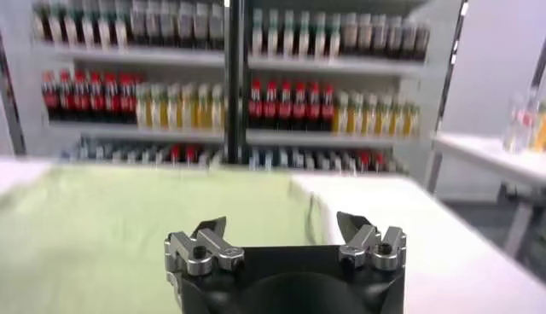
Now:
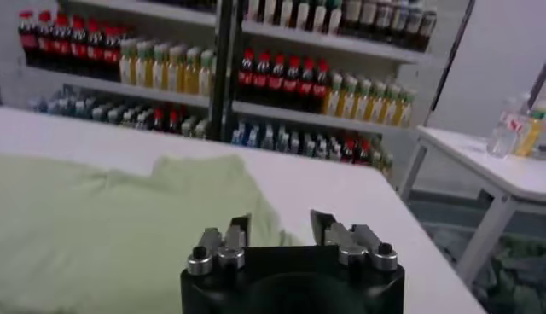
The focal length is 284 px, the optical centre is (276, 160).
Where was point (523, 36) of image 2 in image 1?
out of view
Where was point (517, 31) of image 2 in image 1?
out of view
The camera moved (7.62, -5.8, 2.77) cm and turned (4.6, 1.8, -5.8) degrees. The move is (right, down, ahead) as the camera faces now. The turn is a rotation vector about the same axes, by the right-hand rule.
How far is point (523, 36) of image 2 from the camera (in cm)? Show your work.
In image 1: out of view, so can't triangulate
Depth by eye ≈ 179.7 cm
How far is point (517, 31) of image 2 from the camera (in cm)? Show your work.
In image 1: out of view, so can't triangulate
Depth by eye ≈ 177.4 cm
